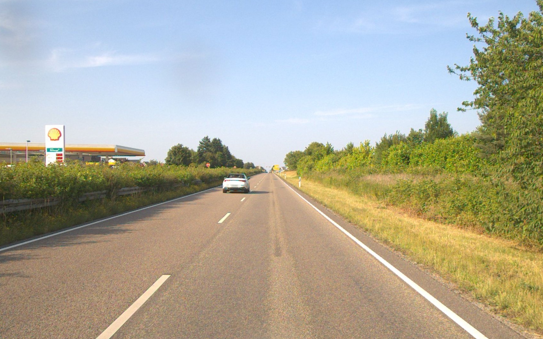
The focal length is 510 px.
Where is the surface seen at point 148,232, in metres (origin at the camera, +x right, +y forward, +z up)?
(-3.14, 13.19, -1.53)

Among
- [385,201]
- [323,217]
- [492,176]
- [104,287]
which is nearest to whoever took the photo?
[104,287]

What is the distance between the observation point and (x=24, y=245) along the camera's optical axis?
10.7 metres

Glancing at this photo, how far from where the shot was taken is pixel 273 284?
23.5 feet

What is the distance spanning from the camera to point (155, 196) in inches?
1003

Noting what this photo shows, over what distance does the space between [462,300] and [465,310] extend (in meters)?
0.51

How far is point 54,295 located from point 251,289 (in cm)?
245

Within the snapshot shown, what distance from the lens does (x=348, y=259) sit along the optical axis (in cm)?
929

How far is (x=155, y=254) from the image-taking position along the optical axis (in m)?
9.74

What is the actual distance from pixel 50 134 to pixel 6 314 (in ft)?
192

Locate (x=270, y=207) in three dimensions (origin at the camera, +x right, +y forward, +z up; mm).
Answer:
(-50, 23300, -1630)

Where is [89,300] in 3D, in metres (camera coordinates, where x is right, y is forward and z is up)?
(-2.17, 6.17, -1.49)

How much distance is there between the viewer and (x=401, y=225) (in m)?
15.0

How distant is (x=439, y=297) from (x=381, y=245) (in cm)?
458

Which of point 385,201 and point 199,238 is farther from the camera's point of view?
point 385,201

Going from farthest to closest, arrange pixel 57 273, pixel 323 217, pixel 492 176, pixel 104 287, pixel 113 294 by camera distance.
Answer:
pixel 323 217
pixel 492 176
pixel 57 273
pixel 104 287
pixel 113 294

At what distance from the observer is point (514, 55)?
37.1 feet

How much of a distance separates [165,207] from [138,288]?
15.5m

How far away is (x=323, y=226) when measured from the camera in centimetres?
1504

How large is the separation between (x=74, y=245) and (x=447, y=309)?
25.9 feet

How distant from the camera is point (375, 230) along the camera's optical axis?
13.6 m

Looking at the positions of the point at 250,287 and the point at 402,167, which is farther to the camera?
the point at 402,167

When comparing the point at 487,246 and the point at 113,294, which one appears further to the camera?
the point at 487,246
